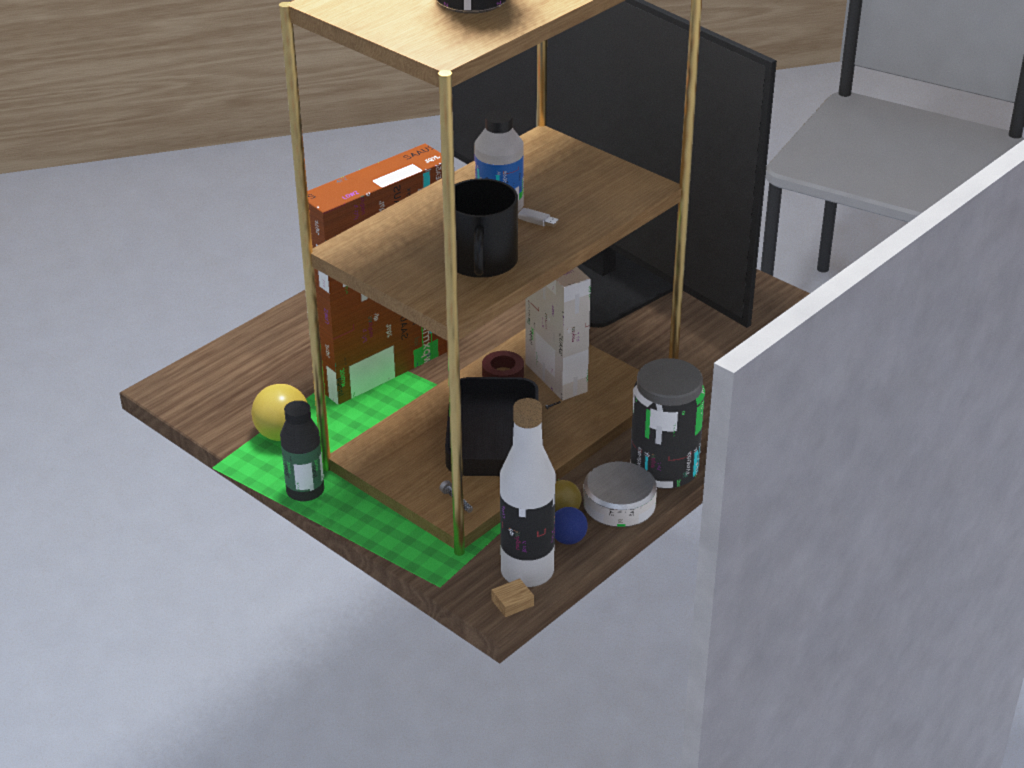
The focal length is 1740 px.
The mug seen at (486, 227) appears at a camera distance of 1.8 m.
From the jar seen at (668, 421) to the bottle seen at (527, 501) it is 0.2 m.
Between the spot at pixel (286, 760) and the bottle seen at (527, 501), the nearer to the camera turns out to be the bottle seen at (527, 501).
